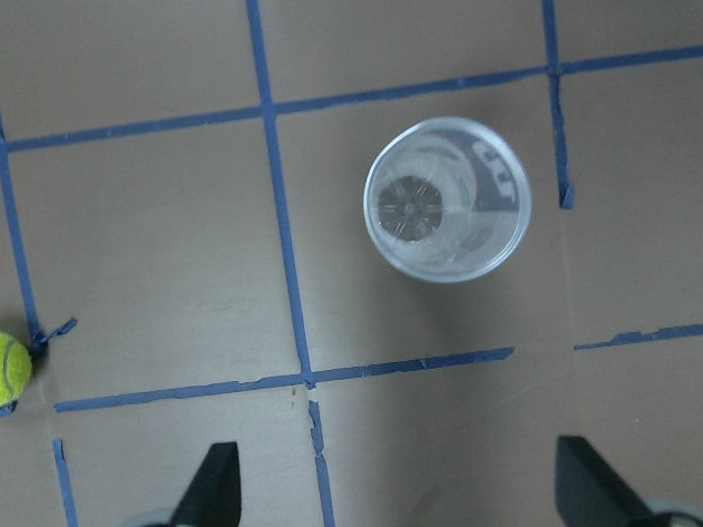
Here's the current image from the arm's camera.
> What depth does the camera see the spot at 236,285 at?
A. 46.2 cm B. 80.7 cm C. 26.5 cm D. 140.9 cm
A
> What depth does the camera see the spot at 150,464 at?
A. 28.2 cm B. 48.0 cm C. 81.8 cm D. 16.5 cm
B
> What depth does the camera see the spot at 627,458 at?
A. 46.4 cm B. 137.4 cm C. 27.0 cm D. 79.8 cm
A
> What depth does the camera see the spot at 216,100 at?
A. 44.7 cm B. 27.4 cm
A
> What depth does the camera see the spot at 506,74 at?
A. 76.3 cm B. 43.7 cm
B
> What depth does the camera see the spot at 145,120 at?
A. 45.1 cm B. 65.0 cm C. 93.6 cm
A
